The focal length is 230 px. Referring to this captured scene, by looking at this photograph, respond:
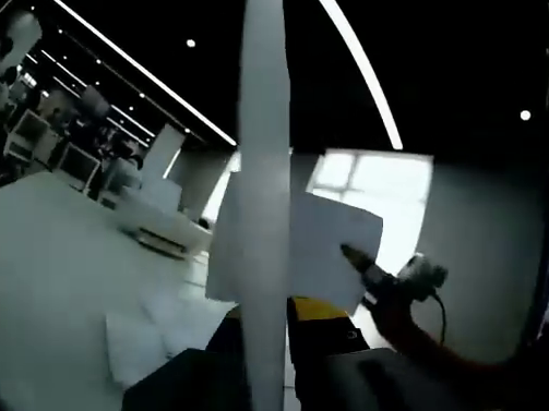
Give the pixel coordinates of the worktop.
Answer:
(21,298)

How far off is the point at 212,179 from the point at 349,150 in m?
3.225

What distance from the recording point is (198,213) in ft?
16.199

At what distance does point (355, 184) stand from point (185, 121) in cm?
427.7

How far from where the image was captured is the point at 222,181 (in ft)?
16.052

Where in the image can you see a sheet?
(266, 145)

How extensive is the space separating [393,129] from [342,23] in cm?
129.6

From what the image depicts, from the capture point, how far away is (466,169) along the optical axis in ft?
6.411

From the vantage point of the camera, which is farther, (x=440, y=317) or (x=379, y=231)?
(x=440, y=317)

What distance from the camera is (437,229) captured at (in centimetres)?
200.5

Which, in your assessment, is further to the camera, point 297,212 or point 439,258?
point 439,258

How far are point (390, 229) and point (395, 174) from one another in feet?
2.367

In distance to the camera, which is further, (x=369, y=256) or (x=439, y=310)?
(x=439, y=310)

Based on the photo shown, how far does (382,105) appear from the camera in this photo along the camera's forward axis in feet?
6.123

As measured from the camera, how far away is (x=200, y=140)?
564.6cm

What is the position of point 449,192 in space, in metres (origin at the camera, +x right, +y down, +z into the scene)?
(1.953, -0.109, 2.040)

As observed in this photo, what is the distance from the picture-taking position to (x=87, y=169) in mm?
1638

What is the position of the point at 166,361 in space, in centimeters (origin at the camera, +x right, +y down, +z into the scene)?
(-13.9, 20.3, 22.1)

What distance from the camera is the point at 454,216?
1.909 m
